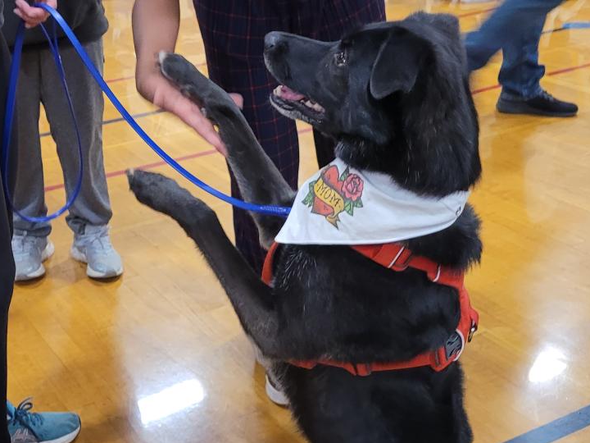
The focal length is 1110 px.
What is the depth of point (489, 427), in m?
2.119
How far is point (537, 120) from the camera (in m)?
3.619
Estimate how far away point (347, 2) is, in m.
1.957
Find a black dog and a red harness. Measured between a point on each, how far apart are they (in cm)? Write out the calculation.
Black dog: pixel (370, 319), depth ~ 156.9 cm
Red harness: pixel (434, 275), depth ~ 156.7 cm
Difference in the image plane ~ 10.9 cm
Depth difference = 156.9 - 156.7 = 0.2 cm
Distance = sqrt(difference in the image plane**2 + depth difference**2) = sqrt(10.9**2 + 0.2**2) = 10.9 cm
